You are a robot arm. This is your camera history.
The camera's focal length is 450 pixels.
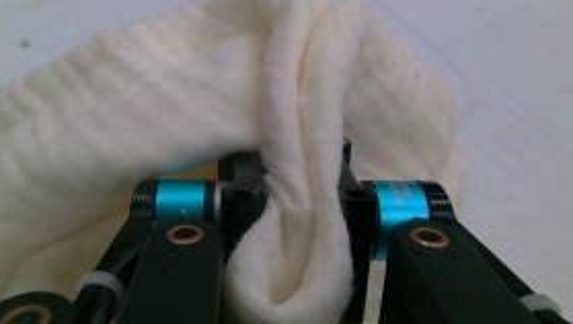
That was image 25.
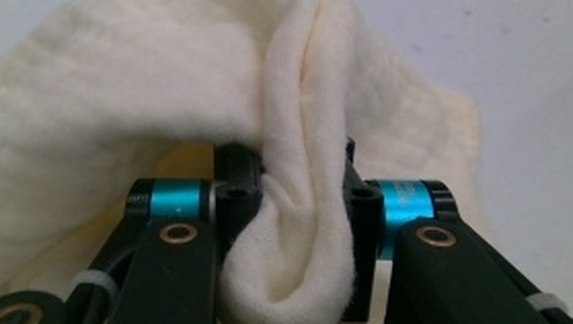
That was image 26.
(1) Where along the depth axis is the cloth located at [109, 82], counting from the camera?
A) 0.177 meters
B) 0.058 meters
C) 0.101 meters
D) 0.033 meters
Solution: C) 0.101 meters
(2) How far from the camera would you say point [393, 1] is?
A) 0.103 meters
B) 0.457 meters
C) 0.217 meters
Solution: C) 0.217 meters
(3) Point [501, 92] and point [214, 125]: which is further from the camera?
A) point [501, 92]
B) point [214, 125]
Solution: A) point [501, 92]
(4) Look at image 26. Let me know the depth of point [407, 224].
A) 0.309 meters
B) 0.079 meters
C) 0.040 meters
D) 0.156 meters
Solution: B) 0.079 meters
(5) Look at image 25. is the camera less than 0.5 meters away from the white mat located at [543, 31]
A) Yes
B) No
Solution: A) Yes
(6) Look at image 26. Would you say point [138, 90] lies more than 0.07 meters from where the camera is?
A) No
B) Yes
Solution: B) Yes
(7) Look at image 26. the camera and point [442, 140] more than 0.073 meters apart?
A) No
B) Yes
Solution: B) Yes
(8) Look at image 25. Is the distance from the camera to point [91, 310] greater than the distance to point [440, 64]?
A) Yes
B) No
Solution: B) No
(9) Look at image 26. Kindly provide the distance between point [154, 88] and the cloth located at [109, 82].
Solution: 0.012 meters
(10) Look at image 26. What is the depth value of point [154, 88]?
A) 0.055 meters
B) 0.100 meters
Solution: B) 0.100 meters
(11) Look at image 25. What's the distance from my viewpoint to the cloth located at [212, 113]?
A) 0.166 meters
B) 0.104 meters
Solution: B) 0.104 meters
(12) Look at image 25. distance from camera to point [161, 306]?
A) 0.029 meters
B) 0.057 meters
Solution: B) 0.057 meters
